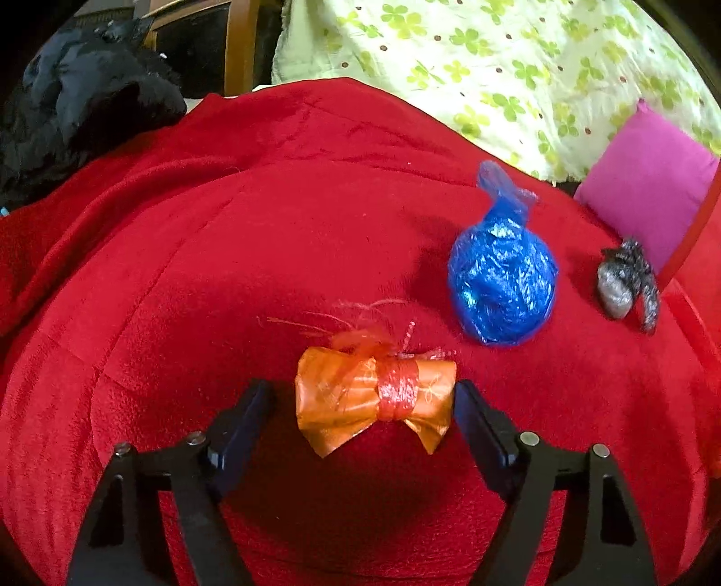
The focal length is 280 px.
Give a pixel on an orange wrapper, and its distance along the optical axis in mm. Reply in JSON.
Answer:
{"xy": [374, 397], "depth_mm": 101}

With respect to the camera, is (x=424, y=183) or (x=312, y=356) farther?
(x=424, y=183)

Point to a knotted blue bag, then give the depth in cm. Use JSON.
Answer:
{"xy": [503, 280], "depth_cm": 11.8}

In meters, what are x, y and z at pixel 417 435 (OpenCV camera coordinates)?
(0.026, 0.056, 0.113)

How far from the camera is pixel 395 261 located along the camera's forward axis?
0.188m

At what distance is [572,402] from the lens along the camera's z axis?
0.128 m

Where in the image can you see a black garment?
[80,99]

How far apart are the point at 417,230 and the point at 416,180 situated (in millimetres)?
114

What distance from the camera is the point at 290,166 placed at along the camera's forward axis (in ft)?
0.913

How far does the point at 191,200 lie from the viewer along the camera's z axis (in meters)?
0.212

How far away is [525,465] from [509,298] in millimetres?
80

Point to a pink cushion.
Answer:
(648, 189)

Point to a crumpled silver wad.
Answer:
(628, 284)

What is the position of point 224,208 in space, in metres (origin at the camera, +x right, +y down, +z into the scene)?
(-0.117, -0.087, 0.207)

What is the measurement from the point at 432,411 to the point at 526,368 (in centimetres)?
8.1

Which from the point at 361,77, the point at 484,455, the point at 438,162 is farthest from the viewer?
the point at 361,77

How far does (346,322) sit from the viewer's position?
14.8 cm

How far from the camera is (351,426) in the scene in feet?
0.333

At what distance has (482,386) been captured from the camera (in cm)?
13.4

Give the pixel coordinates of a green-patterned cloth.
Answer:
(496, 72)

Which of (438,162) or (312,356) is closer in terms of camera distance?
(312,356)

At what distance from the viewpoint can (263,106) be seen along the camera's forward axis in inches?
11.35
